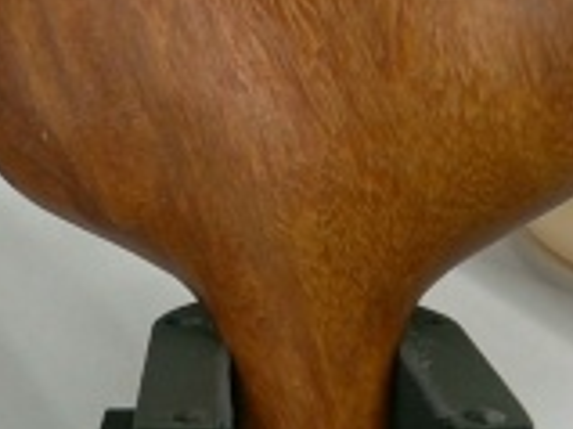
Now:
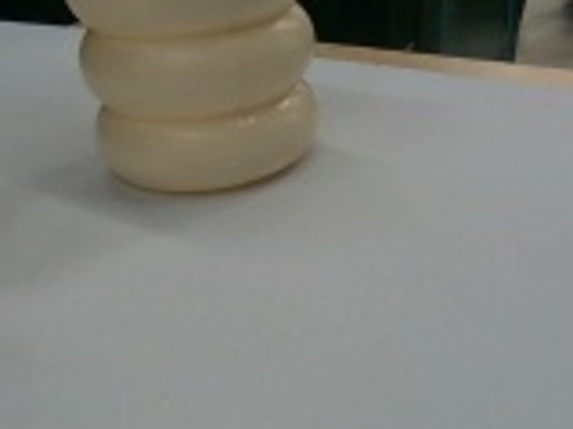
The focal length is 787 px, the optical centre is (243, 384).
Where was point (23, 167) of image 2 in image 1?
hidden
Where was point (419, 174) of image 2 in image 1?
out of view
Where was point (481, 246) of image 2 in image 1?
out of view
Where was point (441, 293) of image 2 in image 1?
out of view
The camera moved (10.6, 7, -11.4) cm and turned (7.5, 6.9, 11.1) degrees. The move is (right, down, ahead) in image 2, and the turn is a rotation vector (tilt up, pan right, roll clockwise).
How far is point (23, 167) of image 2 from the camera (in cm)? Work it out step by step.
Match in image 1: hidden, so can't triangulate
Depth: about 39.5 cm
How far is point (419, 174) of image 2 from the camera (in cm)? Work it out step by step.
Match in image 1: out of view, so can't triangulate
Depth: about 34.0 cm
